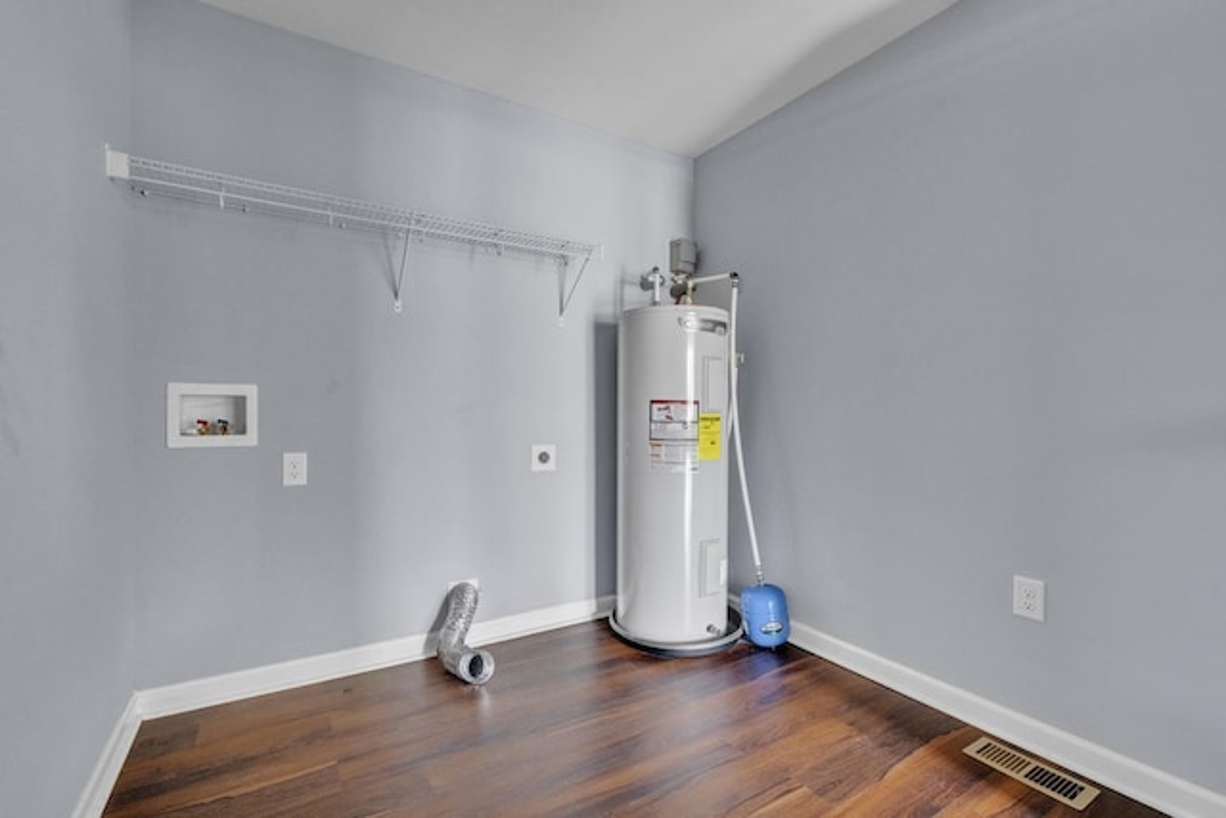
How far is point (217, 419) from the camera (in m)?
1.99
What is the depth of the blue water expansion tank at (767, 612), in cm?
247.7
